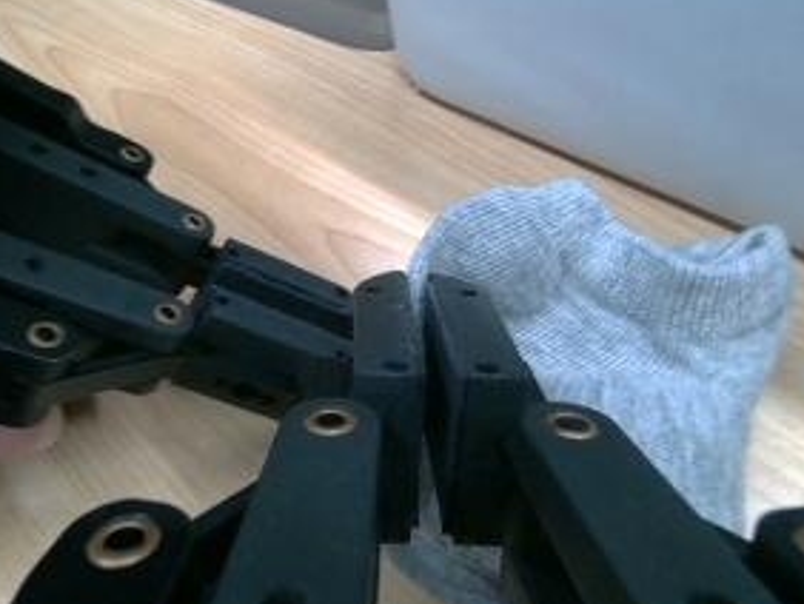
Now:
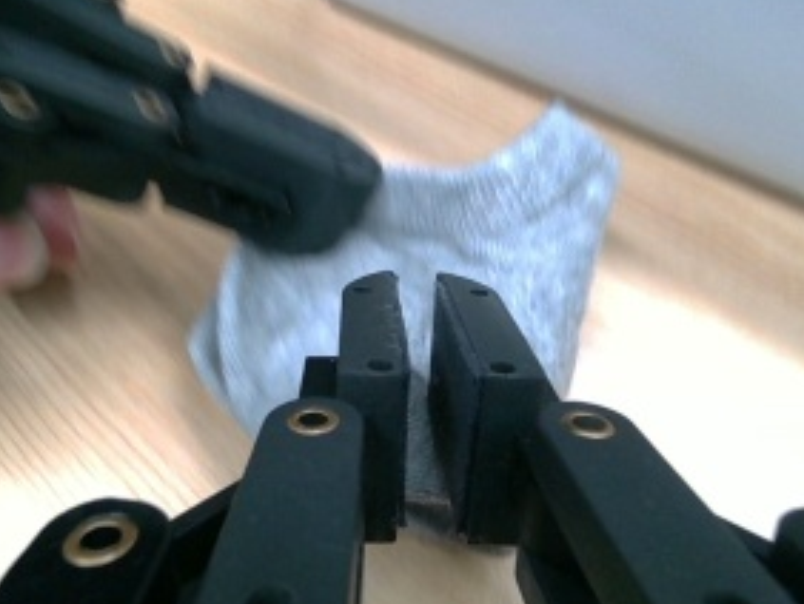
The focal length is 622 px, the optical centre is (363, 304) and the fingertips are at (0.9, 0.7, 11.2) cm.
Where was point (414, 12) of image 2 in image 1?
[515, 111]
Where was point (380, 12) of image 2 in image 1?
[477, 108]
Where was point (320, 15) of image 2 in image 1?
[413, 107]
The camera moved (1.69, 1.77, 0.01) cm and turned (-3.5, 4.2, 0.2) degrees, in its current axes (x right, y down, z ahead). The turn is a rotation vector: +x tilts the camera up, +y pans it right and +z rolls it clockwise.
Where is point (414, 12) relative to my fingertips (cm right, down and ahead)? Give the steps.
In image 1: (515, 111)
Lens distortion: small
Corrected for the turn = (515, 111) rotated by (3.5, -4.2, -0.2) degrees = (469, 71)
Shift in y = 71 − 12 = 59 px
Pixels from centre = 71 − 304 = -233 px
Depth = (focal length × move down − pixels from centre × move ahead) / shift = (622 × 1.77 − (-233) × 0.01) / 59 = (1100.94 − (-2.33)) / 59 = 1103.27 / 59 = 18.7 cm
Right of the camera = (x − centre x) × depth / focal length = (414 − 363) × 18.7 / 622 = 1.5 cm
Down from the camera = (y − centre y) × depth / focal length = (12 − 304) × 18.7 / 622 = -8.8 cm
Offset = (right, down, depth) − fingertips = (1.5, -8.8, 18.7) − (0.9, 0.7, 11.2) = (0.6, -9.5, 7.5) cm
Between the fingers? no
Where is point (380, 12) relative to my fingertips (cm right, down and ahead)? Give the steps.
In image 1: (477, 108)
Lens distortion: small
Corrected for the turn = (477, 108) rotated by (3.5, -4.2, -0.2) degrees = (432, 67)
Shift in y = 67 − 12 = 55 px
Pixels from centre = 67 − 304 = -237 px
Depth = (focal length × move down − pixels from centre × move ahead) / shift = (622 × 1.77 − (-237) × 0.01) / 55 = (1100.94 − (-2.37)) / 55 = 1103.31 / 55 = 20.1 cm
Right of the camera = (x − centre x) × depth / focal length = (380 − 363) × 20.1 / 622 = 0.5 cm
Down from the camera = (y − centre y) × depth / focal length = (12 − 304) × 20.1 / 622 = -9.4 cm
Offset = (right, down, depth) − fingertips = (0.5, -9.4, 20.1) − (0.9, 0.7, 11.2) = (-0.4, -10.1, 8.9) cm
Between the fingers? no
